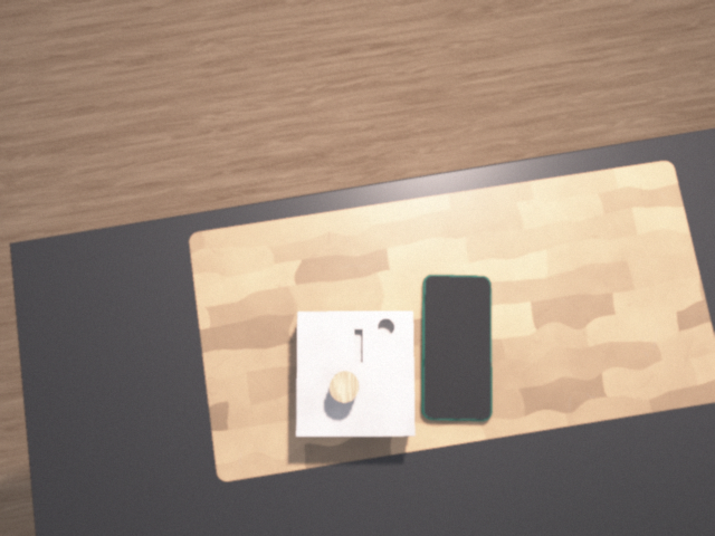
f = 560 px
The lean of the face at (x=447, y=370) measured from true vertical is 90 deg.
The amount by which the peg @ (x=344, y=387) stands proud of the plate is 24 mm.
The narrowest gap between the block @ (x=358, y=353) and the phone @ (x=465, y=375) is 10 mm.
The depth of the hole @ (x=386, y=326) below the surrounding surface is 14 mm.
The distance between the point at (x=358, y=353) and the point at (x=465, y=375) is 109 mm.
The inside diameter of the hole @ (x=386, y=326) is 16 mm.
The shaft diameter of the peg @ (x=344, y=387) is 26 mm.
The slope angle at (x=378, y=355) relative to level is 0 deg.
